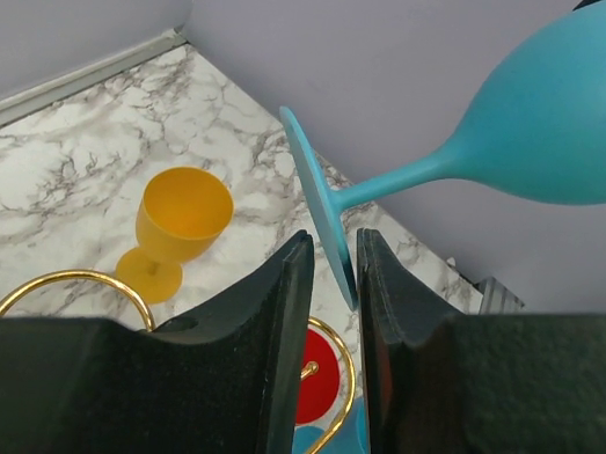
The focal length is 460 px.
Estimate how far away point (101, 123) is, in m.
0.612
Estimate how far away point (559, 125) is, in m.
0.151
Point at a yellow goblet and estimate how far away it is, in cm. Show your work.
Pixel: (185, 210)
Endpoints: (139, 207), (200, 254)
Span in the image = √((200 − 139)² + (254 − 207)²) = 77 px
Real span ≈ 7.3 cm
Depth = focal length × real span ÷ span in the image = 460 × 7.3 ÷ 77 = 43.6 cm
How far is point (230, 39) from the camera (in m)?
0.813
